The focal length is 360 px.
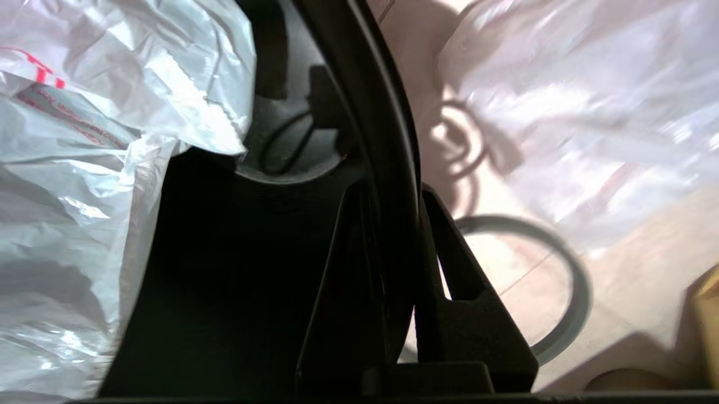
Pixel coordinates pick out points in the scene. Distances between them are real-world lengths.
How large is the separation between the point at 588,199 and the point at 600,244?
0.083 m

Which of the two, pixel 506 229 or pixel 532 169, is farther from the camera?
pixel 506 229

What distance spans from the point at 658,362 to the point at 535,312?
19.8 cm

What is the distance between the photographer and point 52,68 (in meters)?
0.173

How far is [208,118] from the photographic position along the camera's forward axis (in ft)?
0.614

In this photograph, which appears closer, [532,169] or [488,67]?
[488,67]

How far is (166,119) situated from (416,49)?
21.9cm

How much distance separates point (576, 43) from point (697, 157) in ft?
0.286

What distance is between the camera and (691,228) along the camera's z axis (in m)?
0.377

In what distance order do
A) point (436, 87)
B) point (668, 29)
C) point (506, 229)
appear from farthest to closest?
point (506, 229) > point (436, 87) > point (668, 29)

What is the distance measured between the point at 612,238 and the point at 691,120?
0.599 ft

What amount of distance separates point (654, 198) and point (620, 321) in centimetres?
25.1

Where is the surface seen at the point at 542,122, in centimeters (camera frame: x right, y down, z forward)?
(12.2, -5.5, 23.7)

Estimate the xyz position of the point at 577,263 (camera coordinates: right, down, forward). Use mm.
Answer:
(249, 66, 407)

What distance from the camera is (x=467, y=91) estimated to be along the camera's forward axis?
10.54 inches

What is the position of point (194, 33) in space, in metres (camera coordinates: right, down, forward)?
(-0.083, -0.087, 0.181)

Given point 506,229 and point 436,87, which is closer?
point 436,87

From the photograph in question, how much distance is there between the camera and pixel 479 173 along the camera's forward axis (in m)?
0.365

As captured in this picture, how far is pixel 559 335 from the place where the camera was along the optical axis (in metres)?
0.459

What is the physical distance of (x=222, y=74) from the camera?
7.19 inches

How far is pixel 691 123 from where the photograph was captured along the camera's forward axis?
180 mm

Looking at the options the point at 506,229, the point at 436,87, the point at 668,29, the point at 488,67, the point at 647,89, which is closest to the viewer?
the point at 668,29

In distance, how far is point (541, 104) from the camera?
23.1 cm
